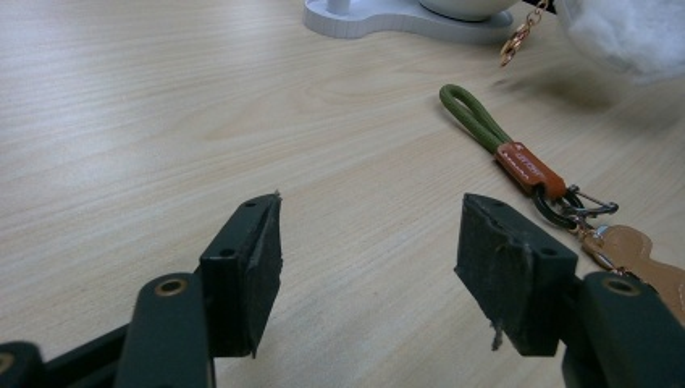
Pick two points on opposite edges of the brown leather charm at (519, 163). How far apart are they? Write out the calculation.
Actual span ≈ 4.2 cm
Edges: (499, 146), (558, 197)
Apparent span = √((558 - 499)² + (197 - 146)²) = 78 px
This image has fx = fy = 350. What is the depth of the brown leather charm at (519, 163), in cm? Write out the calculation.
Depth = focal length · actual span / apparent span = 350 · 4.2 / 78 = 18.8 cm
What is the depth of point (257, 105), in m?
0.205
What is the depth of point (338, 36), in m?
0.295
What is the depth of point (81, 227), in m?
0.130
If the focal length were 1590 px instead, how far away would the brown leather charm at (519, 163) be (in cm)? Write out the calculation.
Depth = focal length · actual span / apparent span = 1590 · 4.2 / 78 = 85.6 cm
